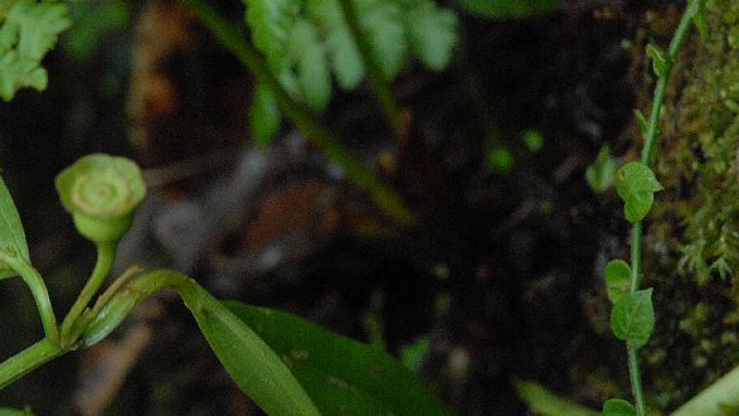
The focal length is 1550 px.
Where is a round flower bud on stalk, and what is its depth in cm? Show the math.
Pixel: (101, 196)
Edges: (101, 154), (102, 245)
Size in the image = √((102 − 101)² + (245 − 154)²) = 91 px
Physical size ≈ 1.5 cm
Distance = focal length × physical size / size in the image = 1550 × 1.5 / 91 = 25.5 cm
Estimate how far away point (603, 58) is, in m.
0.386
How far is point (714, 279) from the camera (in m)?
0.333
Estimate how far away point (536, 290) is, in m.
0.401
